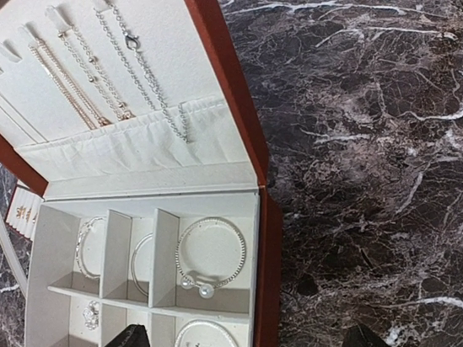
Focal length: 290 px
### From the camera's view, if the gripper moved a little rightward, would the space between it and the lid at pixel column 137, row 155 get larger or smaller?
larger

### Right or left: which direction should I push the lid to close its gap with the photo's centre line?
right

